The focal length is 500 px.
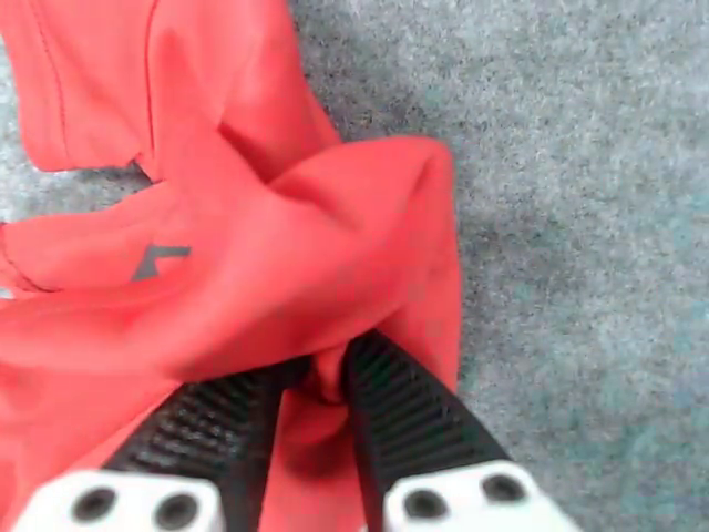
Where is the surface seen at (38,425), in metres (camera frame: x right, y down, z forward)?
(-0.078, 0.042, 0.127)

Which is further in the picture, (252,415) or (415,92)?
(415,92)

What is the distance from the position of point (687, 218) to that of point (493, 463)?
0.359ft

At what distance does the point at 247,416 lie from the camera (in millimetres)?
95

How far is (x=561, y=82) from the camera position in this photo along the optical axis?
149 millimetres

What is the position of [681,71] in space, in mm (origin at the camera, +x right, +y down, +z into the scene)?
(98, -55, 147)

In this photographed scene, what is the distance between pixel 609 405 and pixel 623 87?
0.305ft

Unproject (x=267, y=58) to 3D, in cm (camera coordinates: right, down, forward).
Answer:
(-1.9, -4.7, 11.8)

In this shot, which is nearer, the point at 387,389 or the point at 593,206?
the point at 387,389

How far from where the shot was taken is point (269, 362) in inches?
4.32

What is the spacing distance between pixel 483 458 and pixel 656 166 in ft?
0.364

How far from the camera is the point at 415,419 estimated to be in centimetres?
9.4

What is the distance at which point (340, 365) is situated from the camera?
11.9cm

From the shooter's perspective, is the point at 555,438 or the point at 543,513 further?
the point at 555,438

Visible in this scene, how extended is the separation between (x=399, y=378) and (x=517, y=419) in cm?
6.4

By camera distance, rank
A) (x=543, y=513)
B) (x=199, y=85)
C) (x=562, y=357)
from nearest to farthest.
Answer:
(x=543, y=513), (x=199, y=85), (x=562, y=357)

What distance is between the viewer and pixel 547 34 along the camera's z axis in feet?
0.487

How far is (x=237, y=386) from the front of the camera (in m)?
0.103

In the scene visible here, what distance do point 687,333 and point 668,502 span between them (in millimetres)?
50

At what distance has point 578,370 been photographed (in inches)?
5.84

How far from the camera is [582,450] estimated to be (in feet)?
0.486

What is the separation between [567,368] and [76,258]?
14.0 centimetres

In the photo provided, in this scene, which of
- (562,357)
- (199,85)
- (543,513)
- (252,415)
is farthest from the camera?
(562,357)
